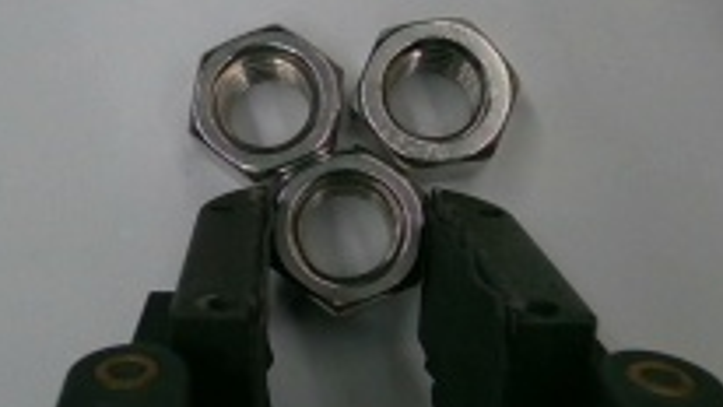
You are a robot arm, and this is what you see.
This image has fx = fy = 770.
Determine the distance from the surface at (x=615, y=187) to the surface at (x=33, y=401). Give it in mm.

93 millimeters

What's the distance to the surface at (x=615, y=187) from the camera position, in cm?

11.9 centimeters

